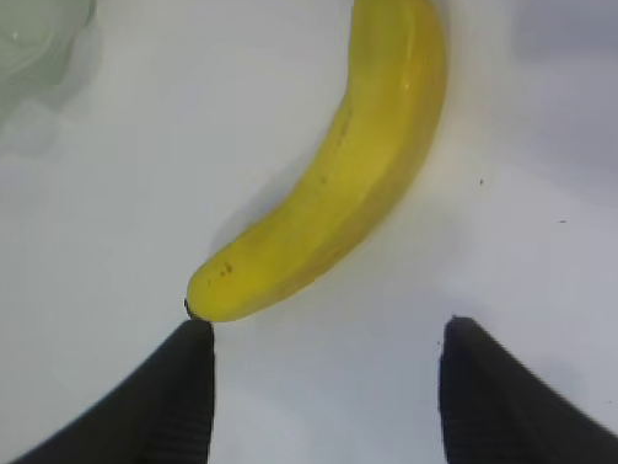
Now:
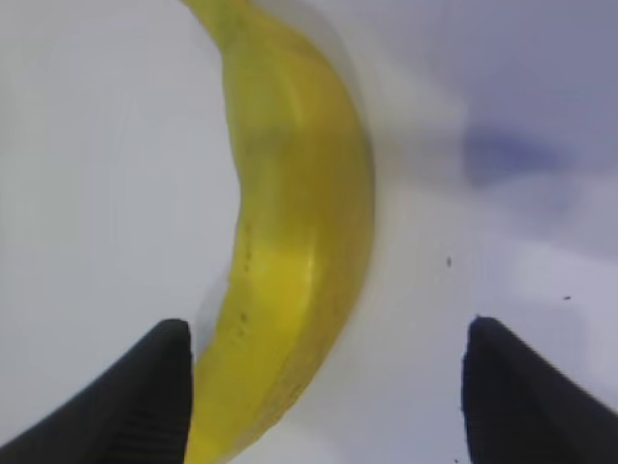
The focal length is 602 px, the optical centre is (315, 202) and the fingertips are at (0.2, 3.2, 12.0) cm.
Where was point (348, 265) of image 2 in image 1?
[408, 165]
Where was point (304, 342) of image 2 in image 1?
[362, 211]
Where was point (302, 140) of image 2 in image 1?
[407, 70]
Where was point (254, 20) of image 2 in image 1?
out of view
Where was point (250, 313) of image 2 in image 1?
[329, 178]
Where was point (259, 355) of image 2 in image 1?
[327, 211]
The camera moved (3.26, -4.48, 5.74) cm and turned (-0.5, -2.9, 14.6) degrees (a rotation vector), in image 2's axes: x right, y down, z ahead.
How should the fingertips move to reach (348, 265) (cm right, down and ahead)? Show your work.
In image 1: (408, 165)
Lens distortion: small
With the camera's turn undone = (408, 165) rotated by (0.5, 2.9, -14.6) degrees = (426, 133)
Disparity in y = 133 − 265 = -132 px
Pixels from centre = 133 − 202 = -69 px
Depth = (focal length × move down − pixels from centre × move ahead) / disparity = (602 × (-4.48) − (-69) × 5.74) / (-132) = (-2696.96 − (-396.06)) / (-132) = -2300.9 / (-132) = 17.4 cm
Right of the camera = (x − centre x) × depth / focal length = (348 − 315) × 17.4 / 602 = 1.0 cm
Down from the camera = (y − centre y) × depth / focal length = (265 − 202) × 17.4 / 602 = 1.8 cm
Offset = (right, down, depth) − fingertips = (1.0, 1.8, 17.4) − (0.2, 3.2, 12.0) = (0.8, -1.4, 5.4) cm
Is that point where the fingertips would close? no
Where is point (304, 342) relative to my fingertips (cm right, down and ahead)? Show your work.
In image 1: (362, 211)
Lens distortion: small
With the camera's turn undone = (362, 211) rotated by (0.5, 2.9, -14.6) degrees = (393, 190)
Disparity in y = 190 − 342 = -152 px
Pixels from centre = 190 − 202 = -12 px
Depth = (focal length × move down − pixels from centre × move ahead) / disparity = (602 × (-4.48) − (-12) × 5.74) / (-152) = (-2696.96 − (-68.88)) / (-152) = -2628.08 / (-152) = 17.3 cm
Right of the camera = (x − centre x) × depth / focal length = (304 − 315) × 17.3 / 602 = -0.3 cm
Down from the camera = (y − centre y) × depth / focal length = (342 − 202) × 17.3 / 602 = 4.0 cm
Offset = (right, down, depth) − fingertips = (-0.3, 4.0, 17.3) − (0.2, 3.2, 12.0) = (-0.5, 0.8, 5.3) cm
Is that point where the fingertips would close? no
